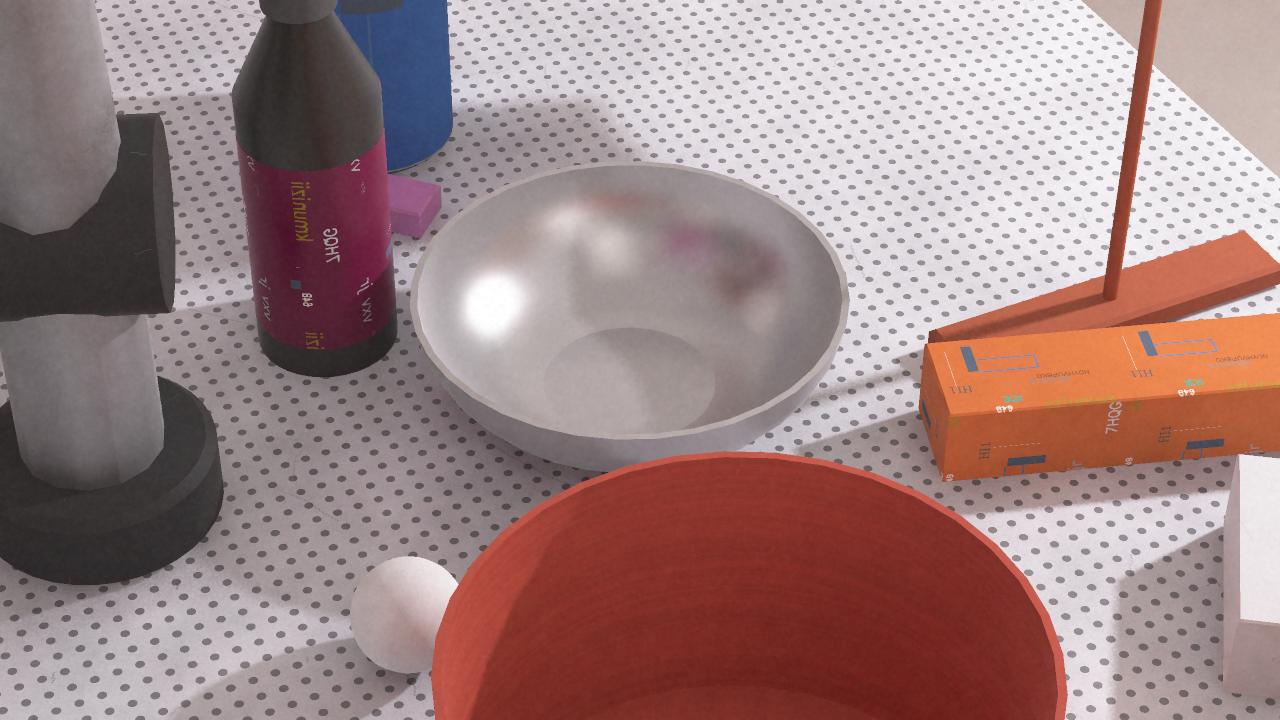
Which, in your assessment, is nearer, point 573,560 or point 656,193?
point 573,560

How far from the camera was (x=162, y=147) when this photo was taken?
1.005 metres

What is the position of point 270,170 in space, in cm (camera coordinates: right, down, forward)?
(-14.5, -7.4, 108.5)

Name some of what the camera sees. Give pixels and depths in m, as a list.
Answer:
- bowl (629, 312): 1.176 m

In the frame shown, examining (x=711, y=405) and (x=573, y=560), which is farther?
(x=711, y=405)

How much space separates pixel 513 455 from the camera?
3.657 feet

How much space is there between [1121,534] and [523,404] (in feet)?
0.808

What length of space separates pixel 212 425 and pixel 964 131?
401 mm

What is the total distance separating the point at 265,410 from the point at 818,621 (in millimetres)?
273

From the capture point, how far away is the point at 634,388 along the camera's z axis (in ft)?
3.740

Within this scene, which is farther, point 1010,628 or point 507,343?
point 507,343

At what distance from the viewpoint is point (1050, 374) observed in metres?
1.098

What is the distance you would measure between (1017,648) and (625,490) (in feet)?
0.468

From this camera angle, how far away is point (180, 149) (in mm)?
1271

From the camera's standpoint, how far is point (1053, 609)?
1050 mm

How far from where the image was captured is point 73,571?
1048 millimetres

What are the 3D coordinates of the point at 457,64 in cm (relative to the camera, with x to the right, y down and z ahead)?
(-8.7, -14.2, 132.5)

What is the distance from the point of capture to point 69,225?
96.2 cm
